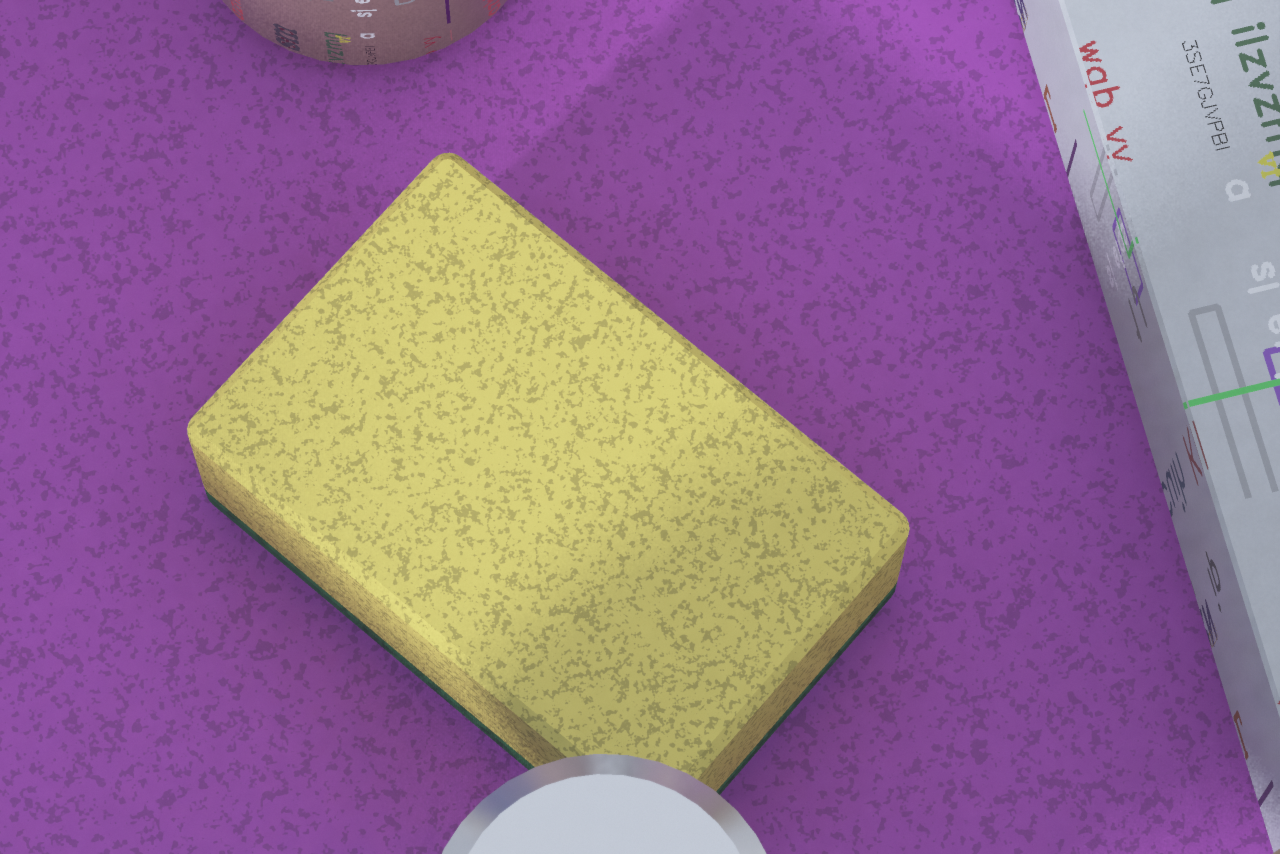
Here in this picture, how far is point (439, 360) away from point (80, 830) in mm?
106

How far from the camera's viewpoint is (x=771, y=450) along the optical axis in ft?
2.431

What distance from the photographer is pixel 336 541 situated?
73.5 cm

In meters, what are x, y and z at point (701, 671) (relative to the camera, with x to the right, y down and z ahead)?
(0.010, 0.042, 0.729)

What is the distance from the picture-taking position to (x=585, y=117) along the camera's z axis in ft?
2.631

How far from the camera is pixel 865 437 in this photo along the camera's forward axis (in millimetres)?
783

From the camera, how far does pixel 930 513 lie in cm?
77.9

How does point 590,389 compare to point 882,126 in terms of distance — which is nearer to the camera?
point 590,389

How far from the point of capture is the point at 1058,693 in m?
0.768

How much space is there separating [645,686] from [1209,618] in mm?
108

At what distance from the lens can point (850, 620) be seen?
2.458ft

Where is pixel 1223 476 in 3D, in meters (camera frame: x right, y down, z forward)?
(0.101, 0.009, 0.739)

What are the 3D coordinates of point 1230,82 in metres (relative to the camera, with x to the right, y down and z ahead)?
(0.105, -0.061, 0.762)

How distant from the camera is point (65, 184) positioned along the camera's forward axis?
797 mm

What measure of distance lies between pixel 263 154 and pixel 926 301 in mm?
127

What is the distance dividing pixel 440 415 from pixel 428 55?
93mm

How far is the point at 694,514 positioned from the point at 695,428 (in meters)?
0.016

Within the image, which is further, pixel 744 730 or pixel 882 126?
pixel 882 126

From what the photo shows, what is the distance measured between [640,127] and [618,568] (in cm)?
10.5

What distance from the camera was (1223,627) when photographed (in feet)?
2.478
